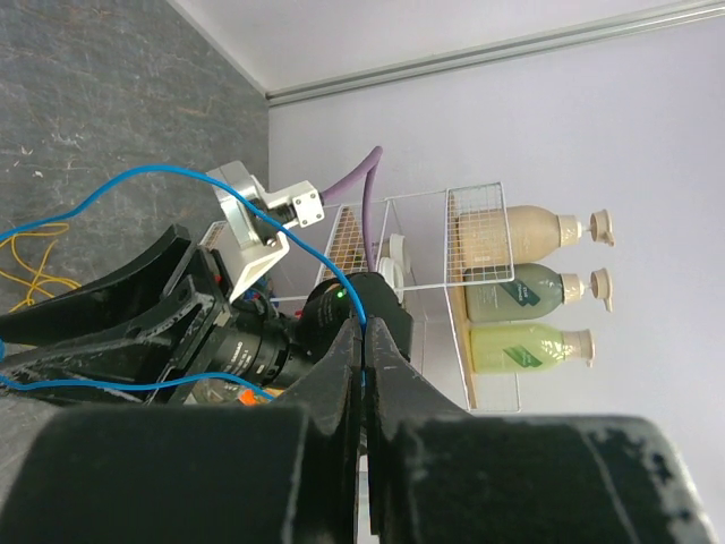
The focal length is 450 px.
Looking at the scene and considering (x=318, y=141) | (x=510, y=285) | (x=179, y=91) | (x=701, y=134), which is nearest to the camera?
(x=510, y=285)

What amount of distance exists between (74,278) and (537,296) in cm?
60.2

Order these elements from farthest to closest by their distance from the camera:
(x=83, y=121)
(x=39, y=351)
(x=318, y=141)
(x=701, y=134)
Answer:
(x=318, y=141) → (x=701, y=134) → (x=83, y=121) → (x=39, y=351)

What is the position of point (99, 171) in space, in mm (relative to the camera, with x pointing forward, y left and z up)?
(550, 338, 127)

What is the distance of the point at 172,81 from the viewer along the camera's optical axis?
2.270 feet

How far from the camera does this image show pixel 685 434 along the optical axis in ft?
2.351

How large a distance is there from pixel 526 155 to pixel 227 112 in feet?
1.899

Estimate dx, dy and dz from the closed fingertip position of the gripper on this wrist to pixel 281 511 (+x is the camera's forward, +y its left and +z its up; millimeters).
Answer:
(-114, 5, 0)

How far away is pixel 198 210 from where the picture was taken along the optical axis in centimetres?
73.1

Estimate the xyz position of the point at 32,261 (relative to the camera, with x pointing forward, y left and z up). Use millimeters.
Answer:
(461, 354, 12)

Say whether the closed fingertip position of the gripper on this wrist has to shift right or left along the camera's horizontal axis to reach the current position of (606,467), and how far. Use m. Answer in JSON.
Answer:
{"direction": "right", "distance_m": 0.020}

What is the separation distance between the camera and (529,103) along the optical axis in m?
0.874

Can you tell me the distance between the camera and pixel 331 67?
3.085 feet

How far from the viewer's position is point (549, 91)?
865 millimetres

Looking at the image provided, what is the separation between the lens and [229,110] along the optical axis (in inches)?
33.14

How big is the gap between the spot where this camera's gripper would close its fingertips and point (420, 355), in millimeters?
687

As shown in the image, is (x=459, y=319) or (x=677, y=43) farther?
(x=677, y=43)

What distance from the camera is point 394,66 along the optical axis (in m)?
0.942

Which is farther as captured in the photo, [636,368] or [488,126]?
[488,126]

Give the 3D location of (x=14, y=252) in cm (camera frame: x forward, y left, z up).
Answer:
(44.5, 36.0, 2.1)

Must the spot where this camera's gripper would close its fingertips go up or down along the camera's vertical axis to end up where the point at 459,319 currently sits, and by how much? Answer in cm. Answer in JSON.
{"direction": "down", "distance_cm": 4.1}

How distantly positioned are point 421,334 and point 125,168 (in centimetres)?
55.6

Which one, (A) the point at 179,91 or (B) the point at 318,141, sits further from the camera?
(B) the point at 318,141

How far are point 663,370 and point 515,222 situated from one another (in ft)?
1.294

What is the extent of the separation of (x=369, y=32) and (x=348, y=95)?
0.547 ft

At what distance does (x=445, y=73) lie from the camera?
0.933 metres

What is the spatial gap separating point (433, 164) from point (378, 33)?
0.271 metres
